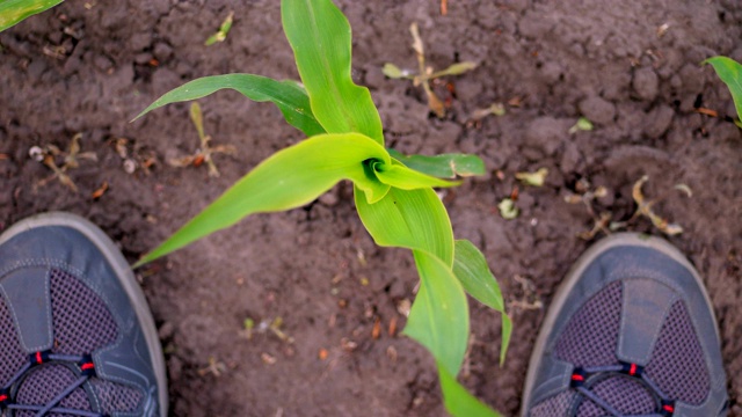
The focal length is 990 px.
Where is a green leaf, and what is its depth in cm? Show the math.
Position in the image: (286, 184)
Opposite edges: (136, 265), (379, 145)
Size in the image = sqrt((379 - 136)^2 + (265 - 145)^2) = 271 px
Physical size ≈ 10.9 cm
Depth = focal length * physical size / size in the image = 990 * 10.9 / 271 = 39.8 cm
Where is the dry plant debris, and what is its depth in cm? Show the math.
Position in the image: (427, 73)
Opposite edges: (409, 31), (445, 105)
Size in the image = sqrt((445 - 409)^2 + (105 - 31)^2) = 82 px
Physical size ≈ 5.2 cm
Depth = focal length * physical size / size in the image = 990 * 5.2 / 82 = 62.8 cm
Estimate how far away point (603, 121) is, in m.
0.621
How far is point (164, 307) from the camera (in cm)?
64.8
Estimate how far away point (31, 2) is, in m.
0.499
